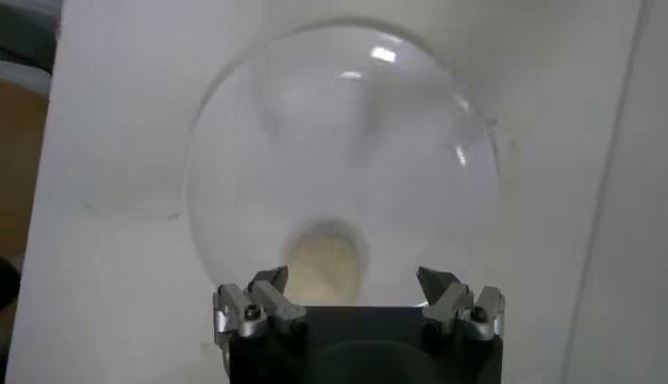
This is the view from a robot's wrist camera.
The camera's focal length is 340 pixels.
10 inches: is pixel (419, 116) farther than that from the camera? yes
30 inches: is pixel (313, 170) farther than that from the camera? no
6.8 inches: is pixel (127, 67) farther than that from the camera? yes
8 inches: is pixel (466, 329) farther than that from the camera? no
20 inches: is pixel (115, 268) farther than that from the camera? no
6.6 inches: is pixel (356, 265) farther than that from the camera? yes
